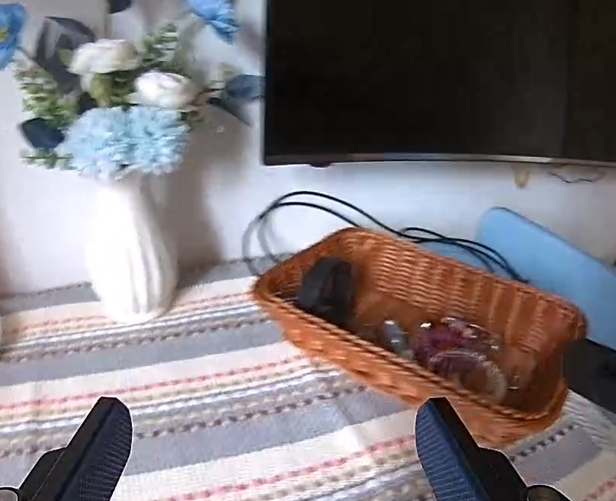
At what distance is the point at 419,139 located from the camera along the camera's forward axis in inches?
20.14

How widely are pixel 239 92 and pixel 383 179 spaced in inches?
9.64

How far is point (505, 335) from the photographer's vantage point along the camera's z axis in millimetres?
452

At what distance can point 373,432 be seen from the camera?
359 millimetres

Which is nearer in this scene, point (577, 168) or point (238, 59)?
point (238, 59)

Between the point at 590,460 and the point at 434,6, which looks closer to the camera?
the point at 590,460

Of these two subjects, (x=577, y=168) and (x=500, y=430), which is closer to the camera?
(x=500, y=430)

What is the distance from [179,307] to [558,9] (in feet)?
2.04

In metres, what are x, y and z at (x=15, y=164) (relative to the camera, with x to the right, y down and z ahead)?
(-0.324, -0.101, 0.447)

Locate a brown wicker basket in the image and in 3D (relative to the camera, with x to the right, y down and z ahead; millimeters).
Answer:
[501, 290], at (199, 39, 455)

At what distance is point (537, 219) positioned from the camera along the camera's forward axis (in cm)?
80.4

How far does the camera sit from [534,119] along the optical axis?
56.7cm

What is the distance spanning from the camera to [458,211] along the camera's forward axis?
2.364 ft

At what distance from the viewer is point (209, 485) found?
0.993ft

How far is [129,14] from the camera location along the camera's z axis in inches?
17.01

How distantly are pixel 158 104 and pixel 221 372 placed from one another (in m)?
0.25

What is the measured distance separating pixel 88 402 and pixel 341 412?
22.0 cm

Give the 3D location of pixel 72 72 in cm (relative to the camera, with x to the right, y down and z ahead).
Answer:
(-22.2, -17.3, 38.7)
